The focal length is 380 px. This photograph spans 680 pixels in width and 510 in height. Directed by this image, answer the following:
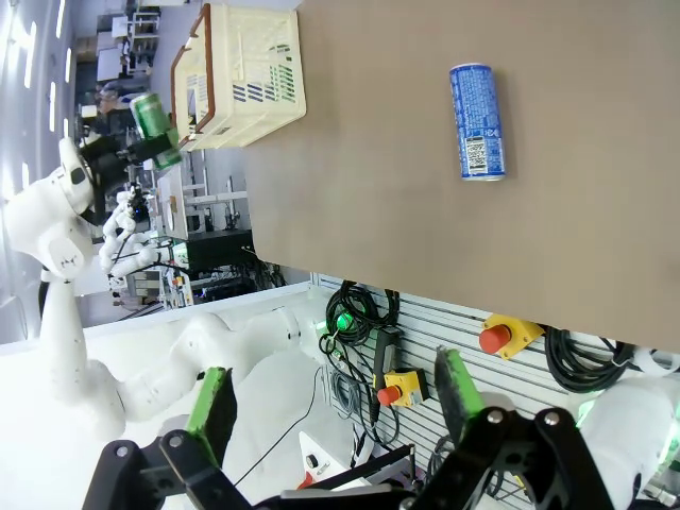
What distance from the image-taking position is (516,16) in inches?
13.81

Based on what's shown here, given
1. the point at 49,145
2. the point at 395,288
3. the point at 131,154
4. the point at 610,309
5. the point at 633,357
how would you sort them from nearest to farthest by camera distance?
the point at 610,309 → the point at 633,357 → the point at 131,154 → the point at 395,288 → the point at 49,145

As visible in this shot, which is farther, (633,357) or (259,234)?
(259,234)

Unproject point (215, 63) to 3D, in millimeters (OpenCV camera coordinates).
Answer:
(-234, -373, 632)

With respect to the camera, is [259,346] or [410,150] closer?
[410,150]

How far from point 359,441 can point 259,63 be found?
1.36m

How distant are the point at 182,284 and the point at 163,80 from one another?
4.51 metres

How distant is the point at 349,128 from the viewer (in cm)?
65.2

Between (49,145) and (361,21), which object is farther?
(49,145)

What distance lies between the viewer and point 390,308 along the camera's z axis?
0.85 m

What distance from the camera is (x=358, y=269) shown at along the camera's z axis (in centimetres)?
71.1

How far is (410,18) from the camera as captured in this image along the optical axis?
18.89 inches

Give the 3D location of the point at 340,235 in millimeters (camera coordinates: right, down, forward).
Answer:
(2, -50, 739)

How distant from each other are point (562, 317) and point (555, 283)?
0.134 feet

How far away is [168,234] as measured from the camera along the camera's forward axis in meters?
3.25

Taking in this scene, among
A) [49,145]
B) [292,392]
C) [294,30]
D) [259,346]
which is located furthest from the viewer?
[49,145]

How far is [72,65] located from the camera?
5.05 metres

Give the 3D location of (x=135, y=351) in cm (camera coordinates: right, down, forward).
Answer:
(-96.1, 42.4, 160.1)

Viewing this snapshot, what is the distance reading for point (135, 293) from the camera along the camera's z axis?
4783 millimetres

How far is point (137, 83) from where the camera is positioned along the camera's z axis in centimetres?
584.2

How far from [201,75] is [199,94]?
0.05 m

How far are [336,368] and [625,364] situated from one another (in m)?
0.75

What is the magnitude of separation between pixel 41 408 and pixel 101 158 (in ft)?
4.91
